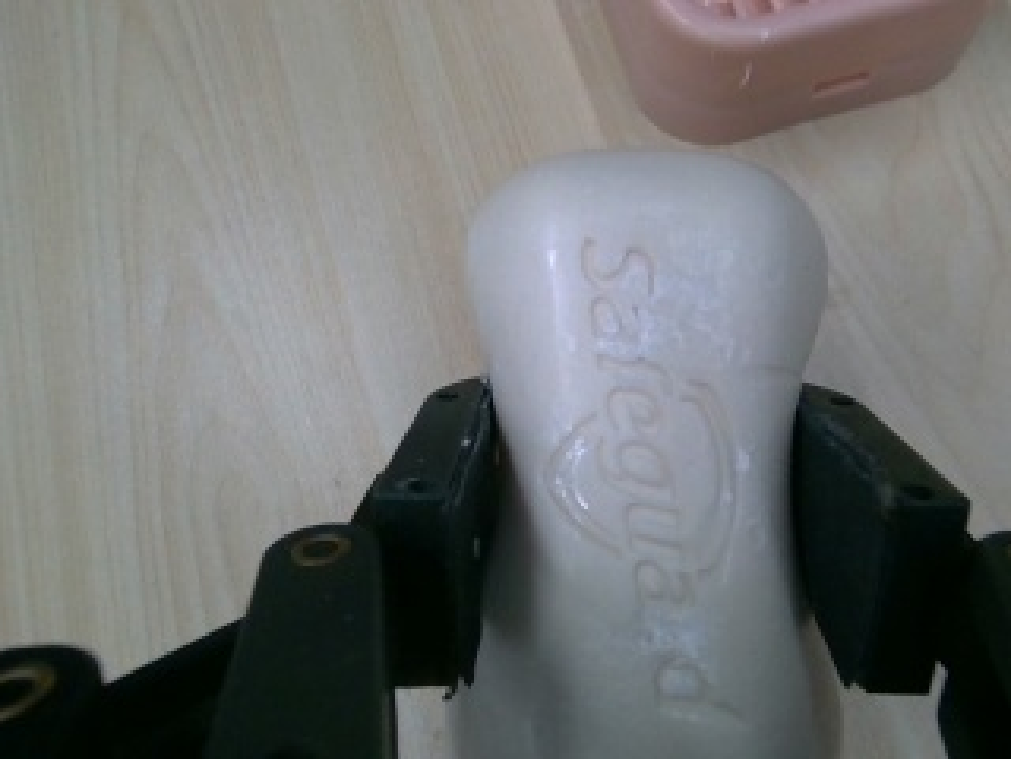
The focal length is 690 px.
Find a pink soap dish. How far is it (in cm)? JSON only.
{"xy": [744, 67], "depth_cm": 14.8}
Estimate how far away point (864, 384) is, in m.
0.15
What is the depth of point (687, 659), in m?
0.07
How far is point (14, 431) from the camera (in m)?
0.16
